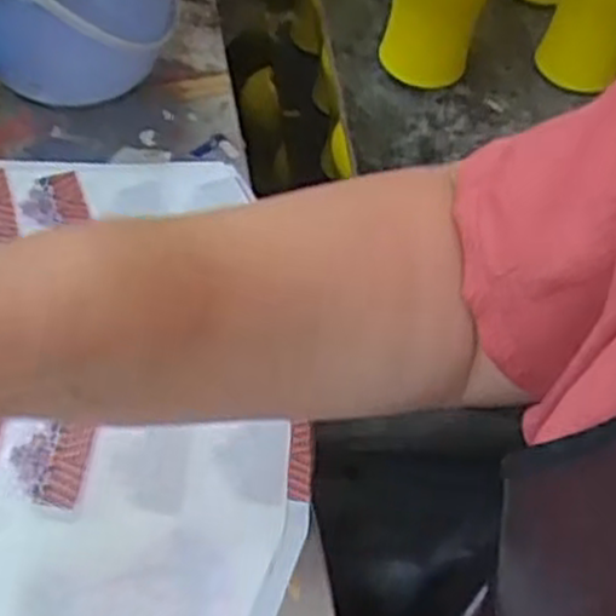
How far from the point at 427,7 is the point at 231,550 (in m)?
0.484

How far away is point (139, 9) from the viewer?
1.673ft

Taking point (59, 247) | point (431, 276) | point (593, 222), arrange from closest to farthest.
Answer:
point (59, 247)
point (593, 222)
point (431, 276)

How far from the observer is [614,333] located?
0.276 m

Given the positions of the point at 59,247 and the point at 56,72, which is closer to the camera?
the point at 59,247

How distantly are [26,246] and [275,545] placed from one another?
21.8cm

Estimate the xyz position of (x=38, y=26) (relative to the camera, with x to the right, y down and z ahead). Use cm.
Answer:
(-14.4, -15.0, 49.7)

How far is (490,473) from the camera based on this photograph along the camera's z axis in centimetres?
51.5

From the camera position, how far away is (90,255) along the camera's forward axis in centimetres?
24.3

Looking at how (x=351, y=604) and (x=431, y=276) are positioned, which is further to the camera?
(x=351, y=604)

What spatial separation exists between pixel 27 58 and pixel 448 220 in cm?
30.8

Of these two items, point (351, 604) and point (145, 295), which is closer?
point (145, 295)

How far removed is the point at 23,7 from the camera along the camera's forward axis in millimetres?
486

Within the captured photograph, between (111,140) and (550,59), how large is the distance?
387mm

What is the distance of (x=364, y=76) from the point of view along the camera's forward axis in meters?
0.734

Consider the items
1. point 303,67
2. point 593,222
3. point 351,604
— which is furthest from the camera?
point 303,67

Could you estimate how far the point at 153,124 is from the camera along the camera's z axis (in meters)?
0.567

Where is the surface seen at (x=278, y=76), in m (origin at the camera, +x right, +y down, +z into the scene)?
(-0.039, -0.305, 1.231)

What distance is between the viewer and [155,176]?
0.540m

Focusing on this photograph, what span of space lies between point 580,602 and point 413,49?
0.602m

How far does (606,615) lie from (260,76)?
1058mm

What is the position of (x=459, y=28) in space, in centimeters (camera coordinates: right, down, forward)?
(12.3, -22.6, 75.7)

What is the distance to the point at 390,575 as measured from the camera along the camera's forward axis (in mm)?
486
